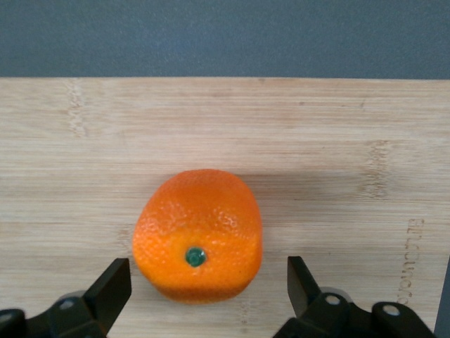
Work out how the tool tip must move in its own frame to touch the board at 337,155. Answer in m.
Right by 0.08 meters, up by 0.07 meters and forward by 0.01 meters
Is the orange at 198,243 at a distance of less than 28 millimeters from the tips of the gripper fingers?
No
